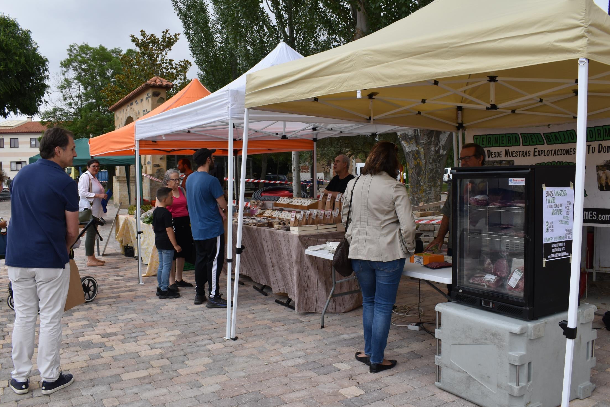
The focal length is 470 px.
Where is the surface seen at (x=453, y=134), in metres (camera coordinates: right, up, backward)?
(2.02, 0.93, -6.39)

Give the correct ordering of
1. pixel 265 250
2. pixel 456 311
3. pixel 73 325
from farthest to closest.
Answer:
pixel 265 250, pixel 73 325, pixel 456 311

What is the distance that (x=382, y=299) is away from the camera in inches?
137

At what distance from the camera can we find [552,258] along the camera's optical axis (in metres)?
2.92

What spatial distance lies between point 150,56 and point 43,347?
21459mm

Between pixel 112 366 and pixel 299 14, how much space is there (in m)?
15.8

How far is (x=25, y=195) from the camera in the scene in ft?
10.5

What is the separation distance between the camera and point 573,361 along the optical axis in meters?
3.06

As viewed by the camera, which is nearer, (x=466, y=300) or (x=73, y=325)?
(x=466, y=300)

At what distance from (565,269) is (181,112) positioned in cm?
444

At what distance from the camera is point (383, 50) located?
3.07 meters

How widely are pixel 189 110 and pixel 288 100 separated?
206 cm

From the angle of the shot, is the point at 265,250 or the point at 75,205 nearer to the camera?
the point at 75,205

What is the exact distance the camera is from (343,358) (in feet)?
12.8

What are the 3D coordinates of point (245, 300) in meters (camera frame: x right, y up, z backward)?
(-0.74, -1.21, -5.86)

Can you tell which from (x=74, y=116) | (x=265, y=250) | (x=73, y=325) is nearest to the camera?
(x=73, y=325)

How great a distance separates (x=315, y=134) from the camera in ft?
25.5

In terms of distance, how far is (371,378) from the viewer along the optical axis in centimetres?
354

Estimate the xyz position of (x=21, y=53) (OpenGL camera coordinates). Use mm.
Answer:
(-14094, 7460, -23319)

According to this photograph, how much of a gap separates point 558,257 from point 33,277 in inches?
138

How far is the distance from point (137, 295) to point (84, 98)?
42.2 metres

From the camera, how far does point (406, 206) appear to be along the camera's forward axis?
3.34 m

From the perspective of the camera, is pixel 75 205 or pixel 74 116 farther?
pixel 74 116
